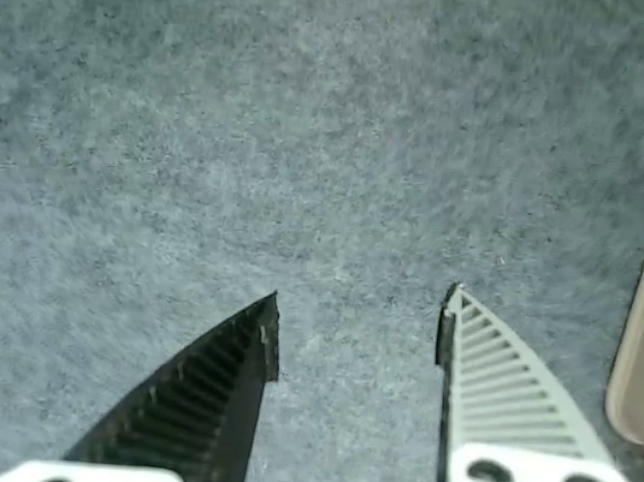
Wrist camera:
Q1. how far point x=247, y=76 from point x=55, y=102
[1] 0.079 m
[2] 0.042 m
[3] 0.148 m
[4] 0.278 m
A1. 1

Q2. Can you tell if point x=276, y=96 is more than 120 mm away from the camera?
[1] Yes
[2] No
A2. 1

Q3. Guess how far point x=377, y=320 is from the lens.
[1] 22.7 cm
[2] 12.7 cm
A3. 1

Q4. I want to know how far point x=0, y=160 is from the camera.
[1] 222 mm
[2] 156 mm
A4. 1

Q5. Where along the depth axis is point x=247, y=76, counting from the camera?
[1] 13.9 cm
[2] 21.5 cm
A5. 2

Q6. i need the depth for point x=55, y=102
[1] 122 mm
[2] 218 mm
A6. 2

